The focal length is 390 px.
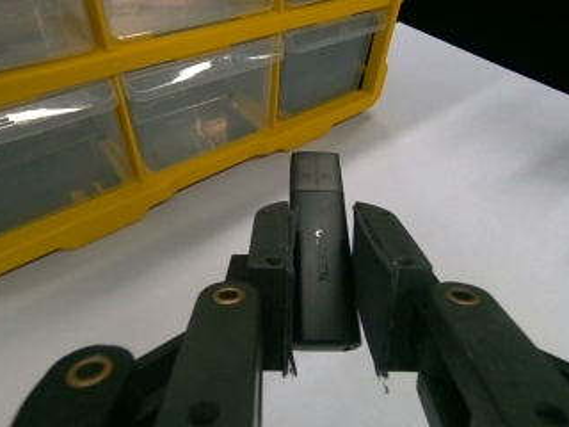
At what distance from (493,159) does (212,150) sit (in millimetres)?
267

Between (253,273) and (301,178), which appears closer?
(253,273)

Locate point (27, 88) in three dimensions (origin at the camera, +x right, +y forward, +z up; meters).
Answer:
(-0.126, 0.188, 0.062)

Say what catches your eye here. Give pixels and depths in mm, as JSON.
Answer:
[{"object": "stick", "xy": [317, 221], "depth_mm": 99}]

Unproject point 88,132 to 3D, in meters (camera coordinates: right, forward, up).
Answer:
(-0.117, 0.229, 0.048)

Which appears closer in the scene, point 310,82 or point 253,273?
point 253,273

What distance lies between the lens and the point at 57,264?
0.251m

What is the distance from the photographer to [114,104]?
0.704 ft

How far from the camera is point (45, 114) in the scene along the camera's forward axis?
19.7 centimetres

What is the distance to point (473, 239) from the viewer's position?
0.974 ft

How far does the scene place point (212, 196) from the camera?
305 millimetres

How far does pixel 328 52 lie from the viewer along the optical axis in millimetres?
328

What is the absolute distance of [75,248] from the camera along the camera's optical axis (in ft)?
0.842

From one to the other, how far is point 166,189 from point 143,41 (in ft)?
0.335

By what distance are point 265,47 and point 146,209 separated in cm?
14.2

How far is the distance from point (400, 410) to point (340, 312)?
0.517 ft

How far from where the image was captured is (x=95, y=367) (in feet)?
0.190
